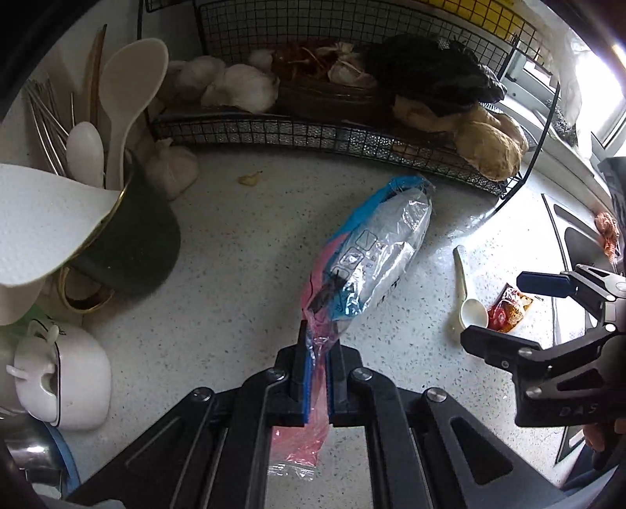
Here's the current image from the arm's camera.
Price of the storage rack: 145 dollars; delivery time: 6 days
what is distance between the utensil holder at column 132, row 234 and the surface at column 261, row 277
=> 100 millimetres
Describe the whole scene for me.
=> A black gripper holds a crumpled clear, blue and pink plastic package over a speckled kitchen counter. Behind it is a black wire rack with garlic and other items, and on the left a dark mug holds spoons and other utensils. A white spoon and a small colourful packet lie to the right near a sink, with part of another black gripper in view.
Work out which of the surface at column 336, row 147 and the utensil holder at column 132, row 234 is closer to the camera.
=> The utensil holder at column 132, row 234
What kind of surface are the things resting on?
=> A pale speckled kitchen countertop
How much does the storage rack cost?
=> 145 dollars
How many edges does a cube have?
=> 12 edges
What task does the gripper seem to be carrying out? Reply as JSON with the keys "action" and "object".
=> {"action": "gripping or moving", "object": "crumpled plastic packaging"}
